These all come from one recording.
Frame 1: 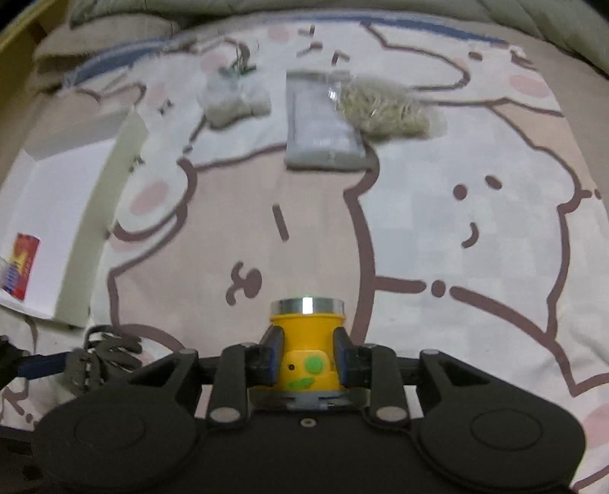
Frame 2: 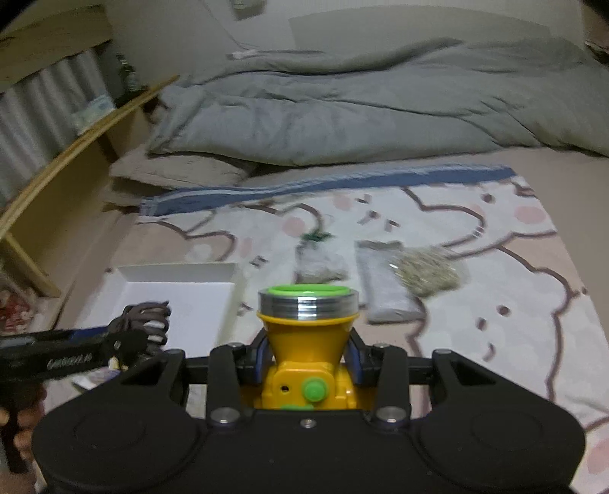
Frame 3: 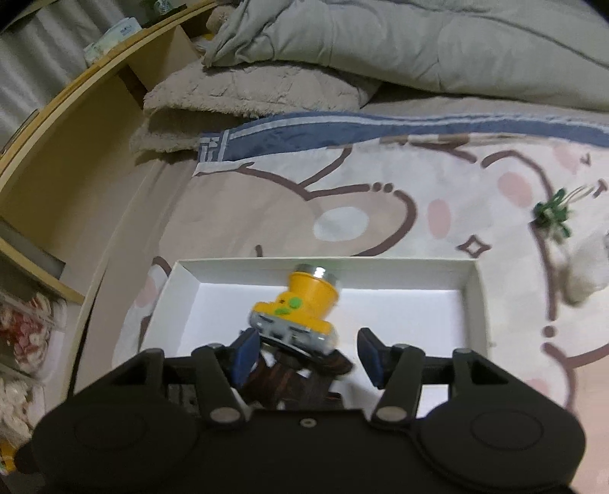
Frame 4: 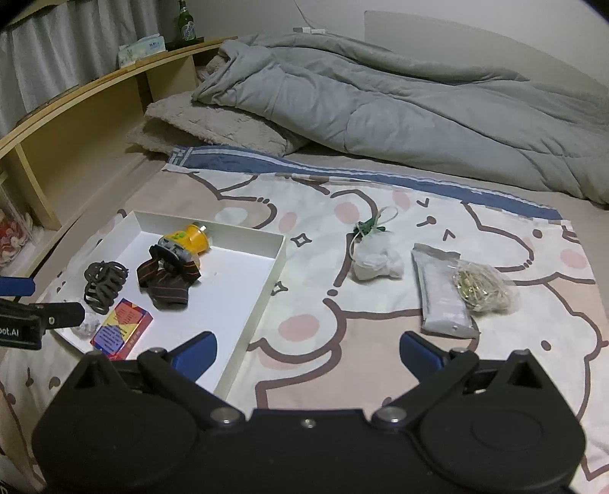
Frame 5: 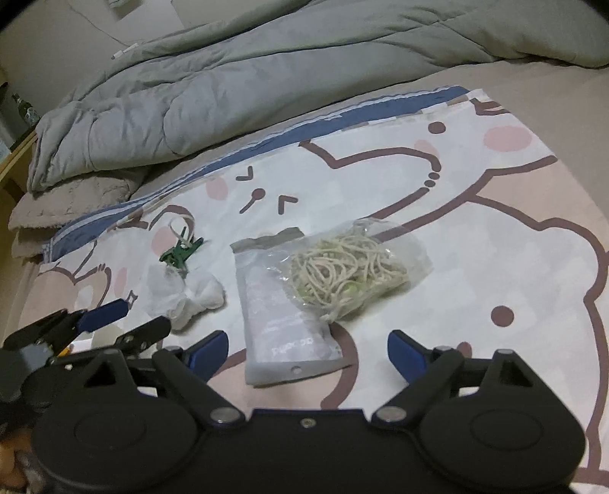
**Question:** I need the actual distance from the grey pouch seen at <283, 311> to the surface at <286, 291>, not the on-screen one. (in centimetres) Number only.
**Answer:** 1.8

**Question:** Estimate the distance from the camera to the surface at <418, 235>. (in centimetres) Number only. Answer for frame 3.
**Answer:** 29.0

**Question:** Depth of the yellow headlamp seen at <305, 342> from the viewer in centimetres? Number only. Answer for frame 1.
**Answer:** 12.3

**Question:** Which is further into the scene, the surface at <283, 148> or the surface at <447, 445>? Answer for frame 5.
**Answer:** surface at <283, 148>

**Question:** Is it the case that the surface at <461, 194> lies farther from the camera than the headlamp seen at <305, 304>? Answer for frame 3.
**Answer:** yes

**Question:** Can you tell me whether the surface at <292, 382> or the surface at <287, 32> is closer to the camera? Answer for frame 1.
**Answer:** surface at <292, 382>

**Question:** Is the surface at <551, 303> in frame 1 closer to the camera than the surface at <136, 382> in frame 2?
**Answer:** no

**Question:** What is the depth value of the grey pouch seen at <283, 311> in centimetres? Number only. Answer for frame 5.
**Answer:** 22.8

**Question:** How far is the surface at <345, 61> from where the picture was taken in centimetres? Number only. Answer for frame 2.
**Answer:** 76.3

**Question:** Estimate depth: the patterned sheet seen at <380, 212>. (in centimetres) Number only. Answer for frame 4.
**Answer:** 47.8

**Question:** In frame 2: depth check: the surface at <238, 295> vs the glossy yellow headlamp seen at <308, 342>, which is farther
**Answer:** surface at <238, 295>

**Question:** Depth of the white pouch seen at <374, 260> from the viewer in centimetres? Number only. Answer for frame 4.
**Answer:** 37.0

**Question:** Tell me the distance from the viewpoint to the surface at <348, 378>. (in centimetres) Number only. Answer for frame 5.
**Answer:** 19.7

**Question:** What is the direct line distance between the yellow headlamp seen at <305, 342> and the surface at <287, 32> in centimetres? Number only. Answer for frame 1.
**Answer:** 42.1

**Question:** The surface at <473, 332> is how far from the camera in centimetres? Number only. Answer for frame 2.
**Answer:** 33.0

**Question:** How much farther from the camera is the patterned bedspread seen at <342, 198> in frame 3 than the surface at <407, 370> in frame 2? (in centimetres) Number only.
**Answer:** 27.0

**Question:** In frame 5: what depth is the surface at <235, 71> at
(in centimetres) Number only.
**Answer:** 46.2

